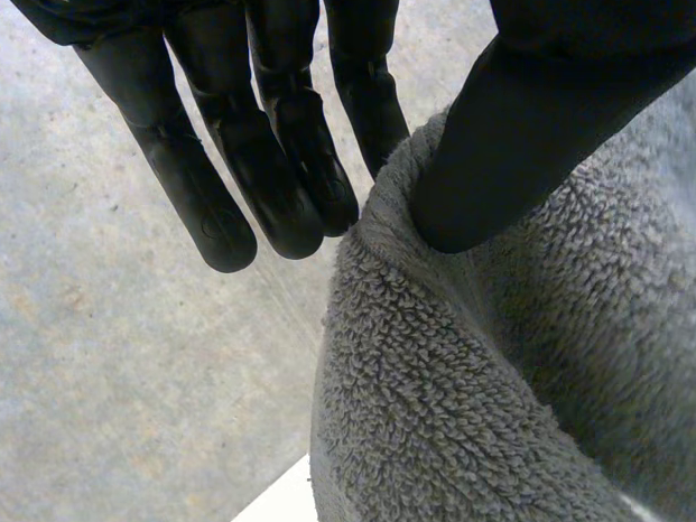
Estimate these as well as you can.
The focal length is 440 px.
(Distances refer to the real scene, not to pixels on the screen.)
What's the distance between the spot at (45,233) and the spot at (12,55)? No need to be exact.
about 26 centimeters

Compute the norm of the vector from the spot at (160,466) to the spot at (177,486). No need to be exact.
about 4 centimeters

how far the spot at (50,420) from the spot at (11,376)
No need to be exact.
about 8 centimeters

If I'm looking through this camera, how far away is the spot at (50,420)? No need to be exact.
about 60 centimeters

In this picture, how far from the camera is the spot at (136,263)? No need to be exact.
about 65 centimeters

